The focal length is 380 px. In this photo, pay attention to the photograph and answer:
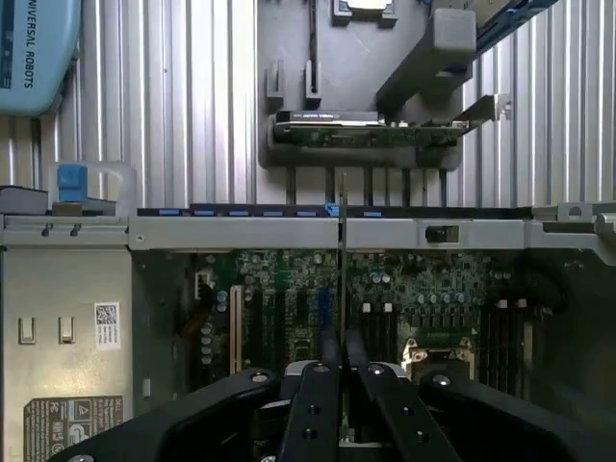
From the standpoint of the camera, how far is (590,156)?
0.414m

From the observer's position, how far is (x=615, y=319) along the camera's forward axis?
0.286m

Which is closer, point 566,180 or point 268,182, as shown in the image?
point 268,182

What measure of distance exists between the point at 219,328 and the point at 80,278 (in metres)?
0.173

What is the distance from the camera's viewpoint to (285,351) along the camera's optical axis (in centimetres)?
36.3

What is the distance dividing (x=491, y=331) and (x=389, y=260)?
0.426 feet

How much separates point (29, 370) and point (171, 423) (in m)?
0.168

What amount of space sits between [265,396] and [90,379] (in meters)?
0.153

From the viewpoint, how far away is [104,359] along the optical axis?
204mm

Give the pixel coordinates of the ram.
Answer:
(344, 249)

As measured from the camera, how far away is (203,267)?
355mm

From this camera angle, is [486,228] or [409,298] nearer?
[486,228]

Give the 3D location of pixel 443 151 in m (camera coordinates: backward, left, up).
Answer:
(-0.389, -0.140, 0.086)

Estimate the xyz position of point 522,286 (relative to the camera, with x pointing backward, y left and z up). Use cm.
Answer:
(-38.4, -21.9, -5.2)

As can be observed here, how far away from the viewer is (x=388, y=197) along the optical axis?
1.282ft

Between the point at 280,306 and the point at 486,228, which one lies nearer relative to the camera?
the point at 486,228

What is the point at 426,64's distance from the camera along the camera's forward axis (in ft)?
0.887

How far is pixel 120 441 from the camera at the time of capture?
0.075m
